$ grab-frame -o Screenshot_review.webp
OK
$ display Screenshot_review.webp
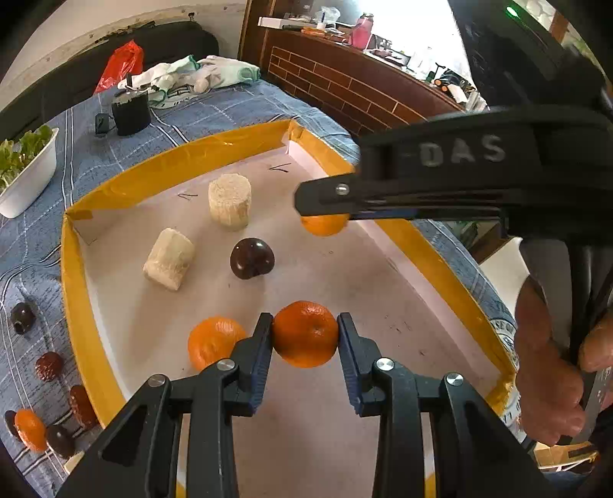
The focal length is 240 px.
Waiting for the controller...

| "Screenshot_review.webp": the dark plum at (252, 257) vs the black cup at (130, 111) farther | black cup |
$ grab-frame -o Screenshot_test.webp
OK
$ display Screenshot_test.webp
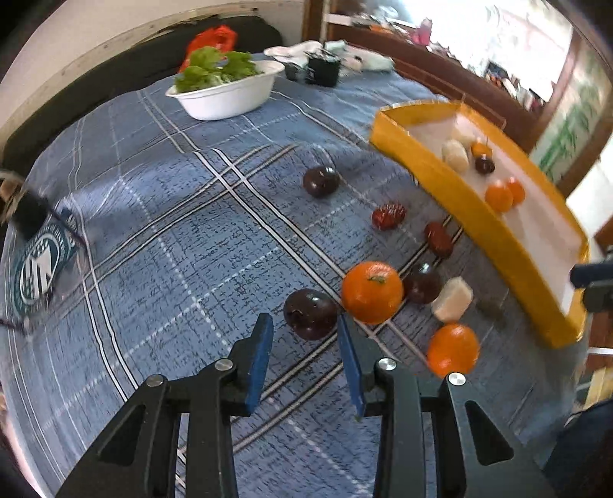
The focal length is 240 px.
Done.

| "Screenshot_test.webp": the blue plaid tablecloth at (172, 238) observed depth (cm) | 15.9 |
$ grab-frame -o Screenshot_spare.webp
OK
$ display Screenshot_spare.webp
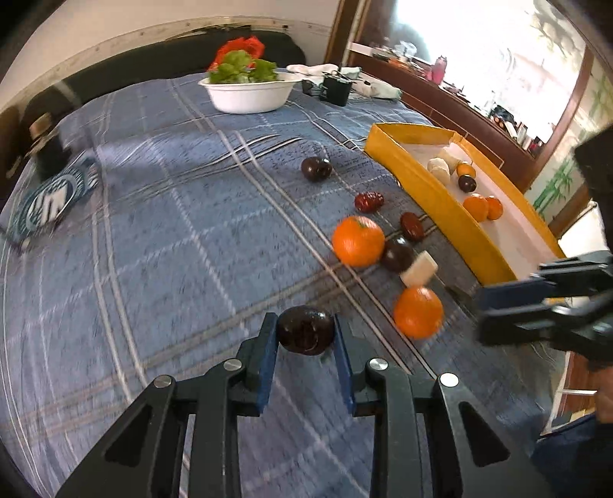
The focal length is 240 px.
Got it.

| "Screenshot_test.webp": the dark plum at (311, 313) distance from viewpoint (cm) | 12.1 |
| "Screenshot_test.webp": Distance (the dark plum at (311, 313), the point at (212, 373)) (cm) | 6.3 |
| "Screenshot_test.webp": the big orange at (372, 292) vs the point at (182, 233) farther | point at (182, 233) |
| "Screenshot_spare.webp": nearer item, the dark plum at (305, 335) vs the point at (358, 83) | dark plum at (305, 335) |
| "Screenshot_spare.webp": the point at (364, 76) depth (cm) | 50.2 |
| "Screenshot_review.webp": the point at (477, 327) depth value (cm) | 14.3 |
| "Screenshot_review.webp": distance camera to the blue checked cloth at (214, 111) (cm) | 26.8 |
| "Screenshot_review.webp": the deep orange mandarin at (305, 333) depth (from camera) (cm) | 10.3 |
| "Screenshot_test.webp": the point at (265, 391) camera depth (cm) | 11.6 |
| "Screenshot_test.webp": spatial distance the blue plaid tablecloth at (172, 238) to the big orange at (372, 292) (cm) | 14.6 |
